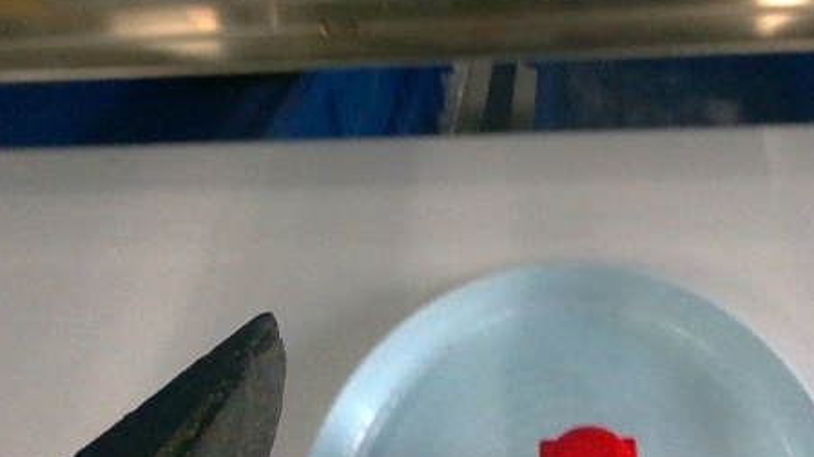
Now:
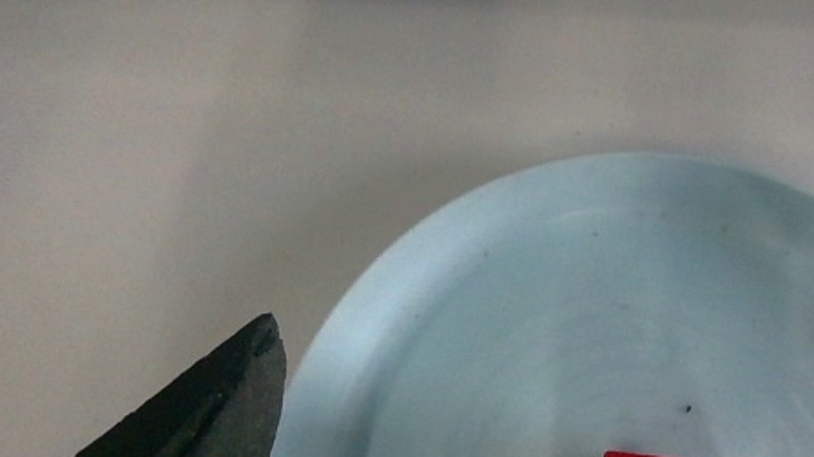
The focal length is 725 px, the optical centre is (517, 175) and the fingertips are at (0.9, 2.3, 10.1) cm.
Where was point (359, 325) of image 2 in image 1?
[359, 404]
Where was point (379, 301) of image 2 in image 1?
[372, 386]
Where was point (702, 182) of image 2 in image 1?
[595, 282]
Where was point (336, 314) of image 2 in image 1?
[341, 398]
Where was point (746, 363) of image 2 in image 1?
[635, 402]
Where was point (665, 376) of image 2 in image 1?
[582, 416]
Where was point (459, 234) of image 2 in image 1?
[428, 333]
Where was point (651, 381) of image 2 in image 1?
[573, 420]
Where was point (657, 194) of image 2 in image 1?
[566, 293]
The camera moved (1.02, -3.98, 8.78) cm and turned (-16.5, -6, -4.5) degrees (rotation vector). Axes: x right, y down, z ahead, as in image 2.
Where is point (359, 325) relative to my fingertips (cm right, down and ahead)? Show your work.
In image 1: (359, 404)
Lens distortion: small
Corrected for the turn = (359, 404) rotated by (16.5, 6, 4.5) degrees = (434, 177)
Shift in y = 177 - 325 = -148 px
Pixels from centre = 177 - 175 = 2 px
Depth = (focal length * move down - pixels from centre * move ahead) / shift = (725 * (-3.98) - 2 * 8.78) / (-148) = (-2885.5 - 17.56) / (-148) = -2903.06 / (-148) = 19.6 cm
Right of the camera = (x - centre x) * depth / focal length = (359 - 517) * 19.6 / 725 = -4.3 cm
Down from the camera = (y - centre y) * depth / focal length = (325 - 175) * 19.6 / 725 = 4.1 cm
Offset = (right, down, depth) - fingertips = (-4.3, 4.1, 19.6) - (0.9, 2.3, 10.1) = (-5.2, 1.8, 9.5) cm
Between the fingers? no
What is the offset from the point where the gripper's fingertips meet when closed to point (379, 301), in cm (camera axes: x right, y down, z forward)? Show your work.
In image 1: (372, 386)
Lens distortion: small
Corrected for the turn = (372, 386) rotated by (16.5, 6, 4.5) degrees = (447, 162)
Shift in y = 162 - 301 = -139 px
Pixels from centre = 162 - 175 = -13 px
Depth = (focal length * move down - pixels from centre * move ahead) / shift = (725 * (-3.98) - (-13) * 8.78) / (-139) = (-2885.5 - (-114.14)) / (-139) = -2771.36 / (-139) = 19.9 cm
Right of the camera = (x - centre x) * depth / focal length = (379 - 517) * 19.9 / 725 = -3.8 cm
Down from the camera = (y - centre y) * depth / focal length = (301 - 175) * 19.9 / 725 = 3.5 cm
Offset = (right, down, depth) - fingertips = (-3.8, 3.5, 19.9) - (0.9, 2.3, 10.1) = (-4.7, 1.2, 9.8) cm
Between the fingers? no
